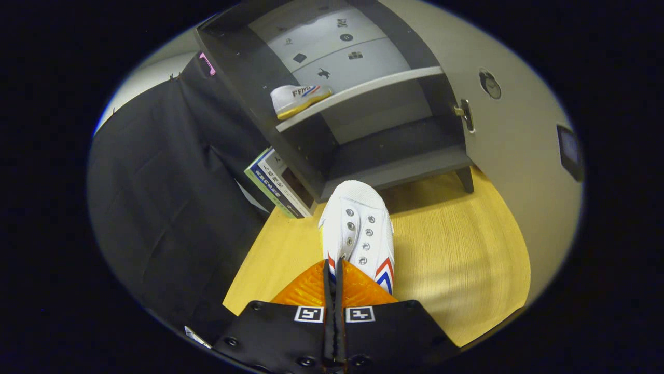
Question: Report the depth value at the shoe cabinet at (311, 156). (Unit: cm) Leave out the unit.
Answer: 36.8

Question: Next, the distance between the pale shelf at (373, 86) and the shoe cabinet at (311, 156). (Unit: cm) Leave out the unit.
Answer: 21.7

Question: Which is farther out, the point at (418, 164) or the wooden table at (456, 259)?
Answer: point at (418, 164)

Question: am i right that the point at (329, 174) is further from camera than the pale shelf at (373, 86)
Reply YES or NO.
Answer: YES.

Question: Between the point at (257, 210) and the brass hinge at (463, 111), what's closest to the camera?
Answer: brass hinge at (463, 111)

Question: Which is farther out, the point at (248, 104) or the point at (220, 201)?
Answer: point at (220, 201)

